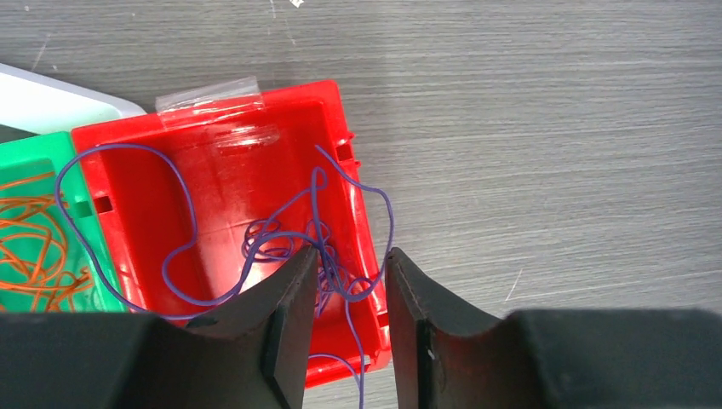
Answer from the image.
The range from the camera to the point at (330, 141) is 17.7 centimetres.
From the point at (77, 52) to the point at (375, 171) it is 20.0 centimetres.
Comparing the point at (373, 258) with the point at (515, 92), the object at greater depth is the point at (515, 92).
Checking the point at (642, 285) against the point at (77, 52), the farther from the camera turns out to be the point at (642, 285).
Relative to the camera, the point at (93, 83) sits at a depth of 22.6 centimetres.
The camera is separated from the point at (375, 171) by 26.1 centimetres.
